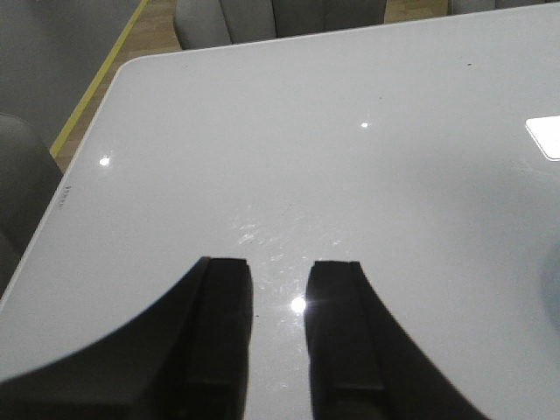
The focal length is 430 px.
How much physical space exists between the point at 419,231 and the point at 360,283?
0.39m

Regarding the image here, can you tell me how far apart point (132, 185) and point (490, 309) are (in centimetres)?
45.4

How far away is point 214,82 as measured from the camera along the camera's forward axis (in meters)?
0.75

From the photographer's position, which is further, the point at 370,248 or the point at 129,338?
the point at 370,248

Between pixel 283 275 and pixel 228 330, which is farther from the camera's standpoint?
pixel 283 275

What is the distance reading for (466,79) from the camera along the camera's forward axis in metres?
0.66

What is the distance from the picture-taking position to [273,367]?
0.38m

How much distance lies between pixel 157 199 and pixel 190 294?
489mm

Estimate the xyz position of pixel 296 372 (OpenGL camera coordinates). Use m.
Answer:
(0.013, -0.159, -0.378)

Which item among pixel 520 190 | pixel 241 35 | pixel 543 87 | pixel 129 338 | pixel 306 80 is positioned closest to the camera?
pixel 129 338

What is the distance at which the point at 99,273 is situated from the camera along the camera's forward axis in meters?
0.49

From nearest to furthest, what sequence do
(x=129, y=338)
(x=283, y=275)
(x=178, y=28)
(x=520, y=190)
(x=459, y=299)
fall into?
(x=129, y=338), (x=459, y=299), (x=283, y=275), (x=520, y=190), (x=178, y=28)

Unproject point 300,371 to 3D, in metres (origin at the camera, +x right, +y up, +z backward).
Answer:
(0.017, -0.159, -0.378)

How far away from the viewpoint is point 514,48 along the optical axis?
2.282 feet

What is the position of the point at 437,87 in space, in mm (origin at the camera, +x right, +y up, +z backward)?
(236, 154, -649)

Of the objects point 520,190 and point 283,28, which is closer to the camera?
point 520,190

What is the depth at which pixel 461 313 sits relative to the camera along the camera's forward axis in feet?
1.29

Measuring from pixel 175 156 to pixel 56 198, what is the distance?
0.17 meters

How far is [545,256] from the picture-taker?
1.386 feet

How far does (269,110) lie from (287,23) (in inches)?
19.44

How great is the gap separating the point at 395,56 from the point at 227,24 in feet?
1.55

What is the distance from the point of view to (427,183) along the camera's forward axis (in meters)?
0.52

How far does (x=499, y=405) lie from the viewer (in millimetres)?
337
